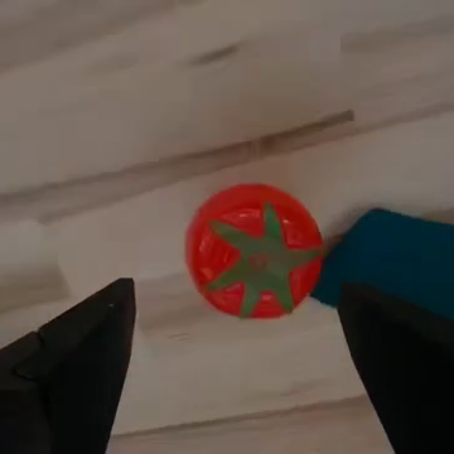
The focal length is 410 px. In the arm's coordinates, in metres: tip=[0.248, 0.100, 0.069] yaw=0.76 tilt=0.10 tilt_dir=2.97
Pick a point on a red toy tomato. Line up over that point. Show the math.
Red toy tomato: at (254, 240)
Spot straight below the gripper: (236, 251)
Gap right in the picture ≈ 0.006 m
Gap up in the picture ≈ 0.004 m
Picture right, in the arm's axes = (cos(yaw), sin(yaw)) = (cos(0.76), sin(0.76)) = (0.725, 0.689)
Picture up, in the arm's axes = (-sin(yaw), cos(yaw)) = (-0.689, 0.725)
Move = gap right * picture right + gap up * picture up = 0.006 * (0.725, 0.689) + 0.004 * (-0.689, 0.725) = (0.002, 0.007) m
Goal = tip + move = (0.248, 0.100) + (0.002, 0.007) = (0.250, 0.107) m
Length of the move = sqrt(0.002^2 + 0.007^2) = 0.007 m
Lined up before moving (within 0.02 m)? 0.007 < 0.02, so yes
